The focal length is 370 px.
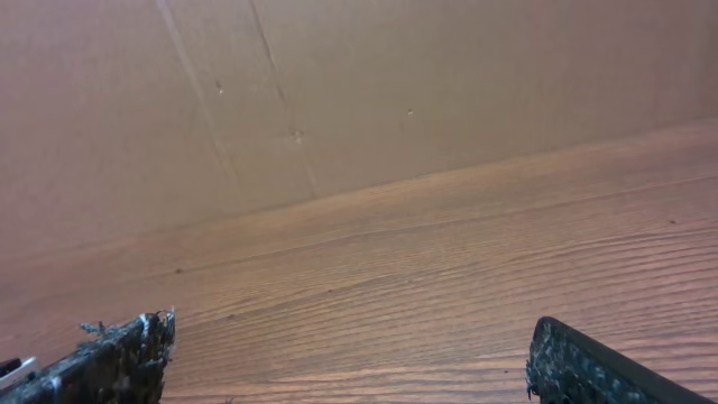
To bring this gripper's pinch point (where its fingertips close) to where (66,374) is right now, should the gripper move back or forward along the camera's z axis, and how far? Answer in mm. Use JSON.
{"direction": "back", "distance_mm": 31}

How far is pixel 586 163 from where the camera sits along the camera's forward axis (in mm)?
515

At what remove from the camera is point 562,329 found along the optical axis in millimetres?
82

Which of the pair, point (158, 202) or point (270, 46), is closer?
point (270, 46)

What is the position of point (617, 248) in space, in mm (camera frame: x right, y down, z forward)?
(254, 47, 350)

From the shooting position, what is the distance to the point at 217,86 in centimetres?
59.2

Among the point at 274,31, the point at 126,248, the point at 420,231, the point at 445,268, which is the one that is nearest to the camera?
the point at 445,268

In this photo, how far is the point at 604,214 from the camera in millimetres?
401

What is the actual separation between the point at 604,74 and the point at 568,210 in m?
0.25

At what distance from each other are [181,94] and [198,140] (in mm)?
80

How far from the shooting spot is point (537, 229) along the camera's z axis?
0.41m

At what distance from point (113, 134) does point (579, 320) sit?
73.8 cm

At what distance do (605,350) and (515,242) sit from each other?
0.35 m

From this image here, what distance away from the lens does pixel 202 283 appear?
1.636ft

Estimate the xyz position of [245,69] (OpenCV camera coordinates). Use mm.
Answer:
(-176, -208, 576)

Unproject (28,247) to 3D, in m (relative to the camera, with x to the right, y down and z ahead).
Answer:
(-0.705, 0.102, 0.777)

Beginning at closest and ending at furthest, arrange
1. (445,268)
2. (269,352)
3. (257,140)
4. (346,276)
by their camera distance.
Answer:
(269,352) < (445,268) < (346,276) < (257,140)

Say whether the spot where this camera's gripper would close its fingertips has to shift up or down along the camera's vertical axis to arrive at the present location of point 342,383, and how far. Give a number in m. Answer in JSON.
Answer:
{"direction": "down", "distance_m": 0.116}

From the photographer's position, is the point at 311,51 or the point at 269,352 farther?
the point at 311,51

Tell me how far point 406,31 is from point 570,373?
537 mm

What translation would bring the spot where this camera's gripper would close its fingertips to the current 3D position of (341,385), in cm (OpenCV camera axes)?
(-1.2, 11.8, 20.3)

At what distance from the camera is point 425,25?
526 mm

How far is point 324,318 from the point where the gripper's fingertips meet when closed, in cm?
29.5

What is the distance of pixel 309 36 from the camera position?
1.796 feet

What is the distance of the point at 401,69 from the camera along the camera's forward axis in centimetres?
55.6

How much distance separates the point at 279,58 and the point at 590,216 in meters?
0.48
